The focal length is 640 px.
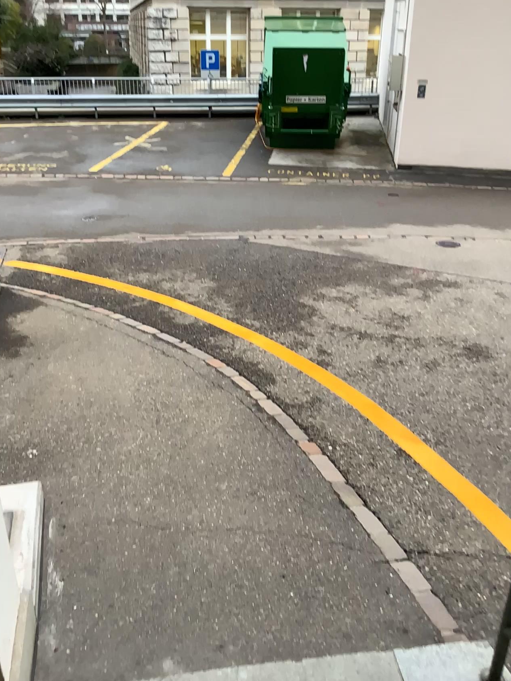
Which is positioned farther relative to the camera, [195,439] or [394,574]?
[195,439]

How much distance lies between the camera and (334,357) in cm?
491

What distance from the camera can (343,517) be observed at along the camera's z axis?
3259 mm

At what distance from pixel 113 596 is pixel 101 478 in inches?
32.5

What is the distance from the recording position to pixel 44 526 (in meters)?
3.10

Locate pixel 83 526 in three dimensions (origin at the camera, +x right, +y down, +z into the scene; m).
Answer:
(-0.83, 0.90, 3.15)

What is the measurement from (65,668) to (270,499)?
1279 millimetres

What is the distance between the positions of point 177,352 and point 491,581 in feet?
9.18

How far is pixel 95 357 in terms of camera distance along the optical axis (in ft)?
15.8

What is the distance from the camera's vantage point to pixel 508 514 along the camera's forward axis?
10.9ft

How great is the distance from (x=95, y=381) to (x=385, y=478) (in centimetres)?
209

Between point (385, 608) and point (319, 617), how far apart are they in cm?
28

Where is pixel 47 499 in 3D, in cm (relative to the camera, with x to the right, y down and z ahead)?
(-105, 80, 328)

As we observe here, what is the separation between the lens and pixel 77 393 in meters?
4.31

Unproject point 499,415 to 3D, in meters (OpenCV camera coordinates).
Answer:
(1.60, 0.49, 4.20)

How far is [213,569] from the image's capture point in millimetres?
2932

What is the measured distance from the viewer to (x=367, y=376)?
15.4ft

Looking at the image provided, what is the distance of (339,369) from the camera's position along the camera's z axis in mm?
4752

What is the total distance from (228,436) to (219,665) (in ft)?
5.19
